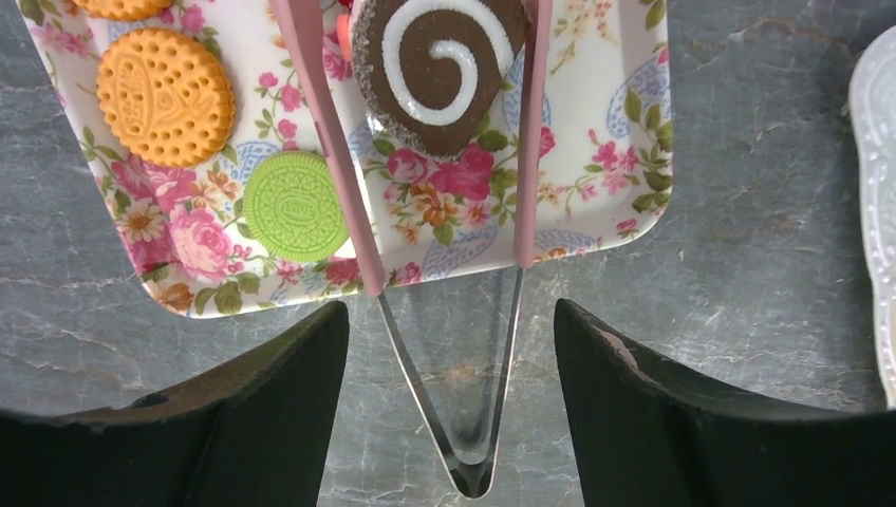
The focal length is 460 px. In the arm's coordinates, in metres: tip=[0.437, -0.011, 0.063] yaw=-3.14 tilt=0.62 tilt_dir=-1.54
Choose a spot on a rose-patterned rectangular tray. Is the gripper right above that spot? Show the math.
Rose-patterned rectangular tray: pixel (440, 205)
Where the gripper would land: (451, 280)
Gap right in the picture ≈ -0.005 m
Gap up in the picture ≈ 0.028 m
Picture right, in the arm's axes = (cos(yaw), sin(yaw)) = (cos(-3.14), sin(-3.14)) = (-1.000, -0.002)
Picture up, in the arm's axes = (-sin(yaw), cos(yaw)) = (0.002, -1.000)
Move = gap right × picture right + gap up × picture up = -0.005 × (-1.000, -0.002) + 0.028 × (0.002, -1.000) = (0.005, -0.028) m
New position = tip + move = (0.437, -0.011) + (0.005, -0.028) = (0.442, -0.039) m
Length of the move = √(0.005² + (-0.028)²) = 0.028 m
Lined up (within 0.02 m)? 0.028 ≥ 0.02, so no
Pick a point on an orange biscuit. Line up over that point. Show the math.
Orange biscuit: pixel (163, 85)
Where the gripper would land: (451, 280)
Gap right in the picture ≈ -0.102 m
Gap up in the picture ≈ 0.073 m
Picture right, in the arm's axes = (cos(yaw), sin(yaw)) = (cos(-3.14), sin(-3.14)) = (-1.000, -0.002)
Picture up, in the arm's axes = (-sin(yaw), cos(yaw)) = (0.002, -1.000)
Move = gap right × picture right + gap up × picture up = -0.102 × (-1.000, -0.002) + 0.073 × (0.002, -1.000) = (0.102, -0.073) m
New position = tip + move = (0.437, -0.011) + (0.102, -0.073) = (0.539, -0.084) m
Length of the move = √(0.102² + (-0.073)²) = 0.125 m
Already lined up (within 0.02 m)? 0.125 ≥ 0.02, so no
